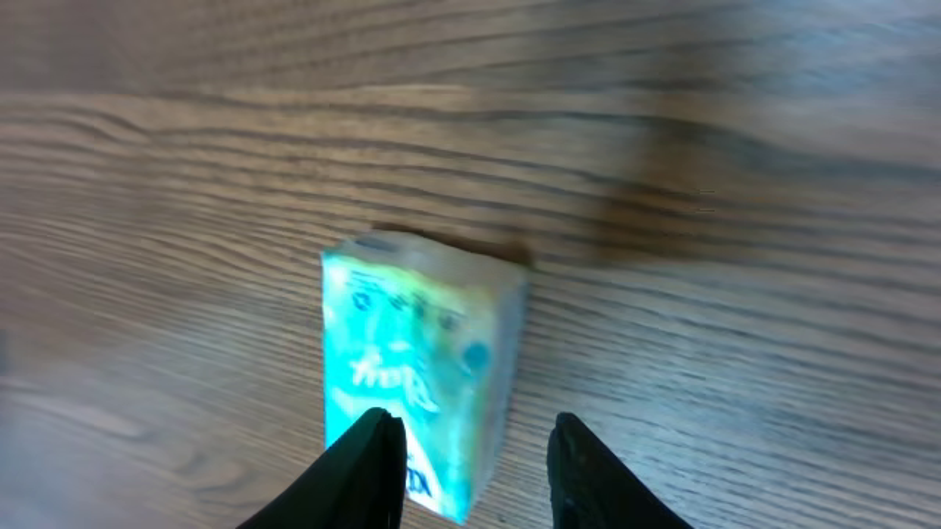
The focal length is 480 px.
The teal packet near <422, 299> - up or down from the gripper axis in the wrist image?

up

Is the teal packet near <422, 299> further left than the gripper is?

Yes.

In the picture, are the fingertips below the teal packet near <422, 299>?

Yes.

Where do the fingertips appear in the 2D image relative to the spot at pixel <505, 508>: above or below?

Above.

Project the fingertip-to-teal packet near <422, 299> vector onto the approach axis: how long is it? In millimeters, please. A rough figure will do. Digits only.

30

